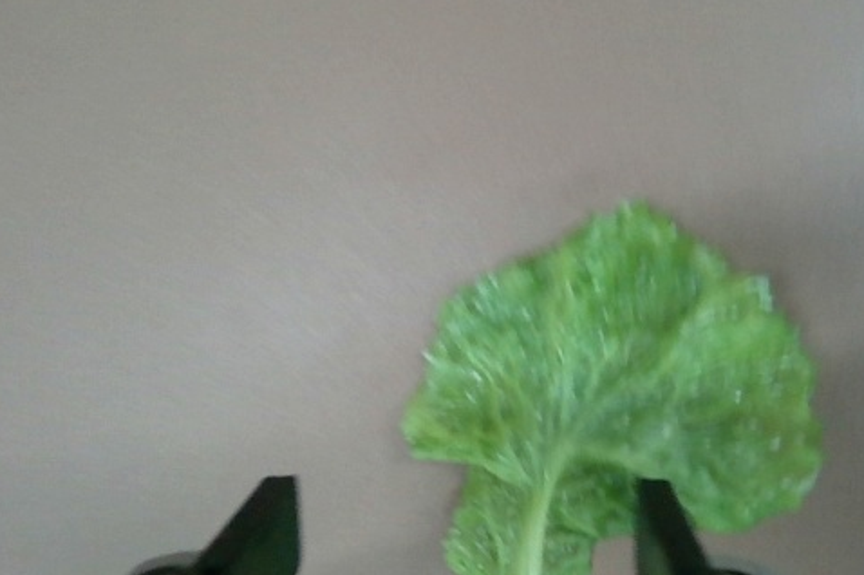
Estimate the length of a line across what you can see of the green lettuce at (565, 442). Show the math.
Physical size ≈ 13.1 cm
Endpoints: (455, 521), (769, 297)
Size in the image = sqrt((769 - 455)^2 + (521 - 297)^2) = 386 px
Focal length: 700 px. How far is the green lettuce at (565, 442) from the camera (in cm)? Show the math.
Depth = focal length * physical size / size in the image = 700 * 13.1 / 386 = 23.8 cm
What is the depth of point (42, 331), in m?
0.265
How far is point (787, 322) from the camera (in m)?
0.228
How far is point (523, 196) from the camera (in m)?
0.247
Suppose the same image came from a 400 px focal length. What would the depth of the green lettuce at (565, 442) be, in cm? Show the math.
Depth = focal length * physical size / size in the image = 400 * 13.1 / 386 = 13.6 cm
